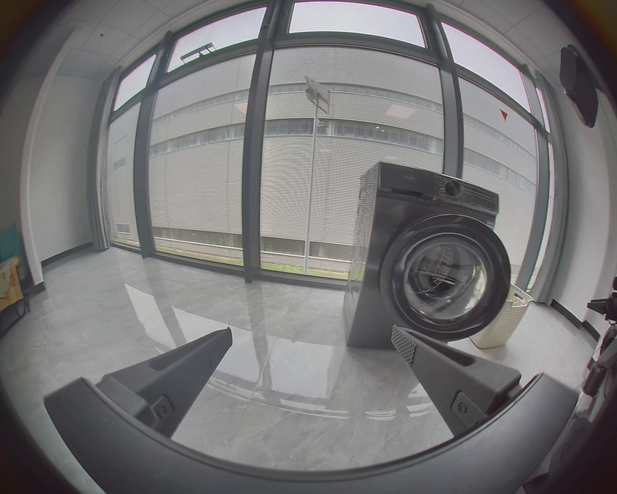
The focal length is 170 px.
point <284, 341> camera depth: 30.3 in
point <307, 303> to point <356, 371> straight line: 21.9 in
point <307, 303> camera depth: 43.3 in
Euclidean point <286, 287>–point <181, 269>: 41.3 in
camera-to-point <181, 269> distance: 53.7 in
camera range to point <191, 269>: 55.2 in
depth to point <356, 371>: 24.1 in
